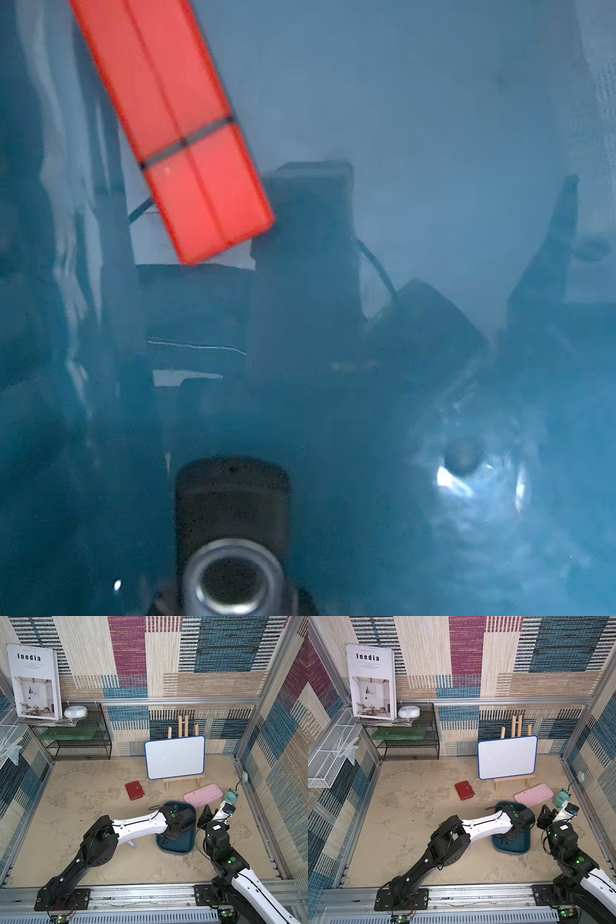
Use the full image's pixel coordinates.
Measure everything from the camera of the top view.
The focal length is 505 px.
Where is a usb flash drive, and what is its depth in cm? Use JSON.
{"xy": [155, 70], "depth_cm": 7.5}
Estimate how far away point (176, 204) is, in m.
0.078
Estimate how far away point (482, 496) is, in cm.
9.0
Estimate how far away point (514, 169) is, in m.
0.076
